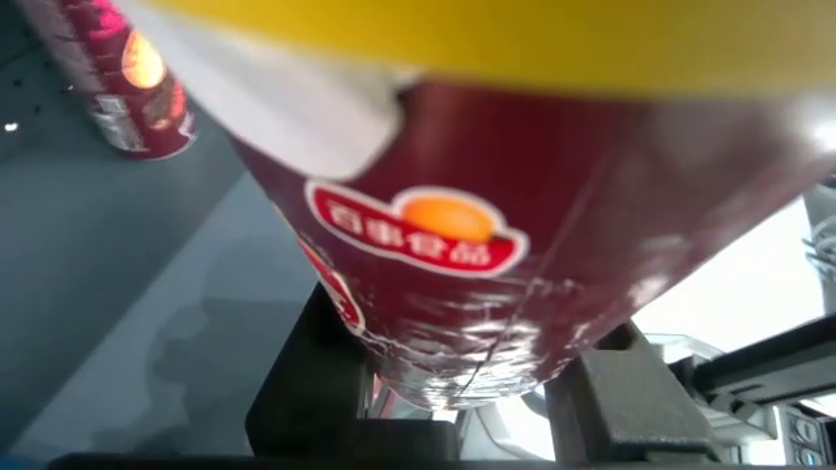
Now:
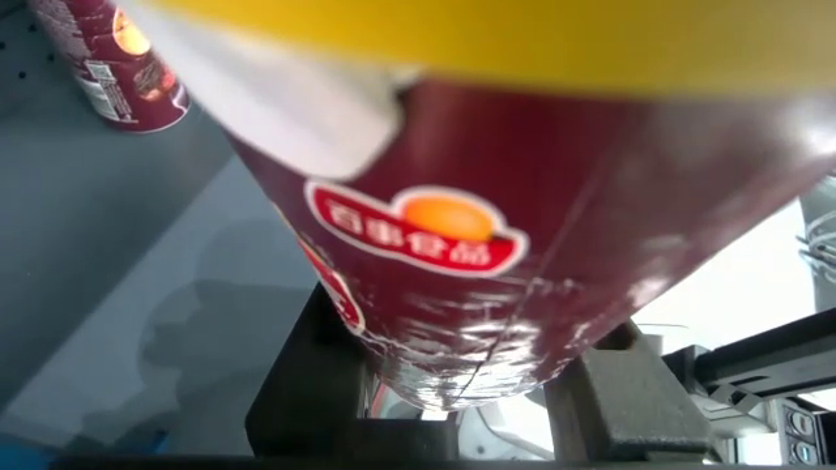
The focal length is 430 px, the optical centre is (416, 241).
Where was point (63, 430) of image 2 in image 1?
[76, 446]
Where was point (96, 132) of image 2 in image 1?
[106, 161]
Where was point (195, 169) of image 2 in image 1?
[201, 191]
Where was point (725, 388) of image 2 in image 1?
[724, 397]
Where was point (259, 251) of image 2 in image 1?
[263, 268]
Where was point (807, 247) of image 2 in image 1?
[814, 250]
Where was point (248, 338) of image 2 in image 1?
[254, 353]
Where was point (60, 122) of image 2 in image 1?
[74, 151]
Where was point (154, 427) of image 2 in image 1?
[163, 442]
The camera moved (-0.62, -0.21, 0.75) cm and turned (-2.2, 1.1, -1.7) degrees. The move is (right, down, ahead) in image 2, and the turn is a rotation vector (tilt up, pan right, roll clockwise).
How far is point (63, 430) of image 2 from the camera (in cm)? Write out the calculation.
Same point in image 1: (76, 446)
Lens distortion: small
Without the rotation = (76, 446) rotated by (2.2, -1.1, 1.7) degrees = (63, 419)
Disparity in y = 419 - 430 = -11 px
Pixels from centre = 419 - 241 = 178 px
Depth = (focal length * move down - pixels from centre * move ahead) / disparity = (430 * (-0.21) - 178 * 0.75) / (-11) = (-90.3 - 133.5) / (-11) = -223.8 / (-11) = 20.3 cm
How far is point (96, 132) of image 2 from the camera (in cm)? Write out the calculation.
Same point in image 1: (106, 161)
Lens distortion: small
Without the rotation = (106, 161) rotated by (2.2, -1.1, 1.7) degrees = (93, 133)
Disparity in x = 93 - 96 = -3 px, too small to triangulate
Depth ~ 29.2 cm
